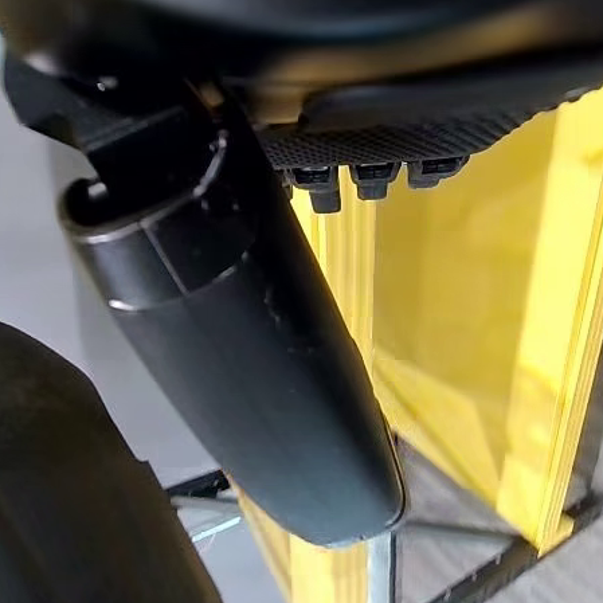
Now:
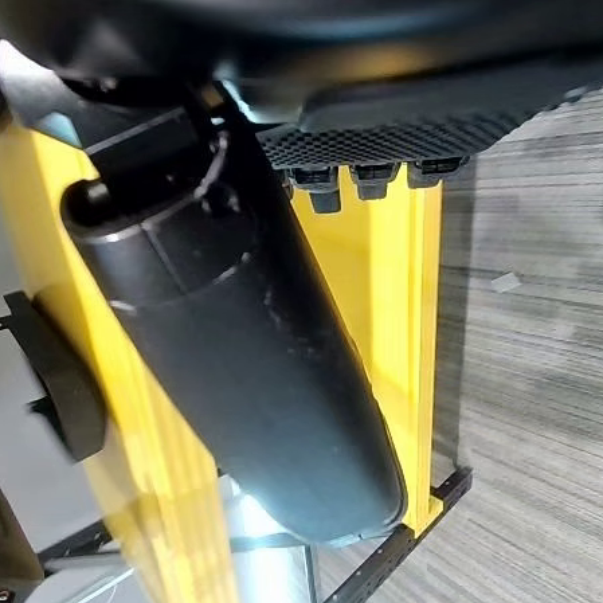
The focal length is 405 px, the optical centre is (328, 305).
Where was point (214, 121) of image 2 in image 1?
on the gripper
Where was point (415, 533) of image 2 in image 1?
[539, 552]
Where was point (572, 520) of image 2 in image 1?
out of view
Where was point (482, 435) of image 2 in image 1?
out of view
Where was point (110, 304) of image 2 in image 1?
on the gripper
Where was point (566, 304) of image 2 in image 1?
out of view
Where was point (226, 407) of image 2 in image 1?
on the gripper
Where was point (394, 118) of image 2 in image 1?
on the gripper
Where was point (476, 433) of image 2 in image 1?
out of view
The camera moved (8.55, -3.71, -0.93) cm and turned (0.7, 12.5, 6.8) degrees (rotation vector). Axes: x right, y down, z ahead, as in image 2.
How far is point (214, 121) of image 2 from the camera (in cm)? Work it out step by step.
Match in image 1: it moves with the camera, so can't triangulate
Estimated depth ~ 5.8 cm
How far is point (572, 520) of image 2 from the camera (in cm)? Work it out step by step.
Match in image 1: out of view, so can't triangulate
Estimated depth ~ 73.2 cm
